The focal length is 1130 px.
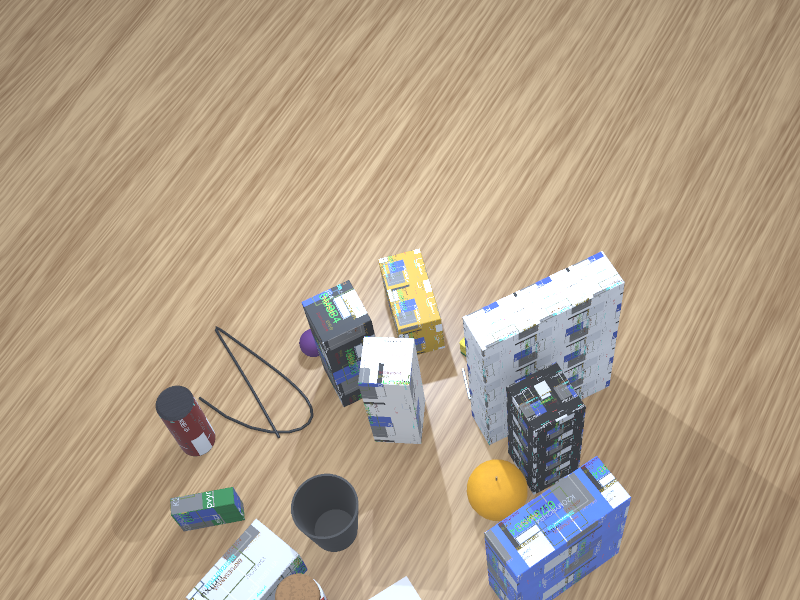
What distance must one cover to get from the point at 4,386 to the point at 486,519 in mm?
764

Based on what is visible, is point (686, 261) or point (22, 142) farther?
point (22, 142)

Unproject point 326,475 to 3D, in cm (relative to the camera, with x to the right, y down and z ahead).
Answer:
(-9.8, 23.3, 150.1)

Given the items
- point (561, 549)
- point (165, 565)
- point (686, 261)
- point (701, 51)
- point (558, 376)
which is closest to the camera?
point (561, 549)

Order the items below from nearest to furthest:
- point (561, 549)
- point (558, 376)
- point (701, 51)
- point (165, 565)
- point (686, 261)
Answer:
point (561, 549) < point (558, 376) < point (165, 565) < point (686, 261) < point (701, 51)

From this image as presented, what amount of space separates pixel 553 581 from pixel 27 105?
1256 mm

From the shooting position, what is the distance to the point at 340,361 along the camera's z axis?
154.1 centimetres

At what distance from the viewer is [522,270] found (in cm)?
174.4

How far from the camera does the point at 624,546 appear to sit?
59.60 inches

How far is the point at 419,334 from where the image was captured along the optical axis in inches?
64.38

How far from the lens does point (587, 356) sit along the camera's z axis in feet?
4.955

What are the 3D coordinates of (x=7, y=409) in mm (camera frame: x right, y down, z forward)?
(-593, 165, 1708)

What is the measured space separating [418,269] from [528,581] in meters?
0.510

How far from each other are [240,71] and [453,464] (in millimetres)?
838

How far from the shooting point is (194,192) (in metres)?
1.879

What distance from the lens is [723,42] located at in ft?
6.340

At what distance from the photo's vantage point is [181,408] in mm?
1530

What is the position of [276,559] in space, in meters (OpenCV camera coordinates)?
(-0.162, 0.339, 1.478)

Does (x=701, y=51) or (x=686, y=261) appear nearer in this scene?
(x=686, y=261)

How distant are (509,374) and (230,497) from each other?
416 mm

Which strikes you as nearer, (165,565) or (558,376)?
(558,376)

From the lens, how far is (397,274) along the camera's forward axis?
1.656 m

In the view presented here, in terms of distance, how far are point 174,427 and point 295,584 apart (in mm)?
286
